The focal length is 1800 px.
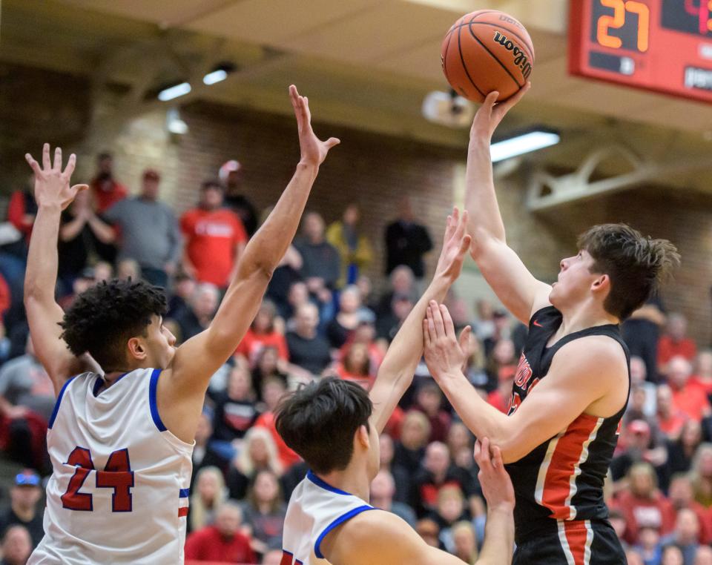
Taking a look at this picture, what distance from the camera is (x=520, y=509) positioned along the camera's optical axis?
590cm

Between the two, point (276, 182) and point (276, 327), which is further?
point (276, 182)

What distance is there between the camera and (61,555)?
18.0 ft

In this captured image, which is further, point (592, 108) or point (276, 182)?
point (276, 182)

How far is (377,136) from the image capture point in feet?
78.5

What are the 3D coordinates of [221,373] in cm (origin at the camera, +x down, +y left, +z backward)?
(73, 108, -1443)

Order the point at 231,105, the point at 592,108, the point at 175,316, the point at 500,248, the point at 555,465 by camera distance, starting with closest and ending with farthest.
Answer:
the point at 555,465 → the point at 500,248 → the point at 175,316 → the point at 592,108 → the point at 231,105

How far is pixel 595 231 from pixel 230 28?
36.2ft

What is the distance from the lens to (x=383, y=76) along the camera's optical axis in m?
21.9

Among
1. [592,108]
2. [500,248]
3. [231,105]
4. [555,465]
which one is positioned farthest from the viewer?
[231,105]

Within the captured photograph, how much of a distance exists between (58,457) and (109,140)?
15.1m

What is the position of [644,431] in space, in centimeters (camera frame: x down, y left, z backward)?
(137, -265, -1654)

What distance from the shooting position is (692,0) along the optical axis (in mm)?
14763

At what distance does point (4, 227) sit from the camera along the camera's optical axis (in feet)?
48.5

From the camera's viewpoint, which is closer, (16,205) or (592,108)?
(16,205)

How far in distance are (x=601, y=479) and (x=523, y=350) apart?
2.01 feet

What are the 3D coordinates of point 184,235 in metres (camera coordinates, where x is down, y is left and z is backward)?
(-0.45, 1.65, -17.26)

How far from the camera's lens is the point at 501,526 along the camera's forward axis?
17.6 ft

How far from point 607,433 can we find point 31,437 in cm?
753

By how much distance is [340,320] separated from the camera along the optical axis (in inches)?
663

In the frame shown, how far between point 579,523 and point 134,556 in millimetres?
1409

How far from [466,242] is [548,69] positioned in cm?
1137

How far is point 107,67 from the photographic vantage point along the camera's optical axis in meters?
20.4
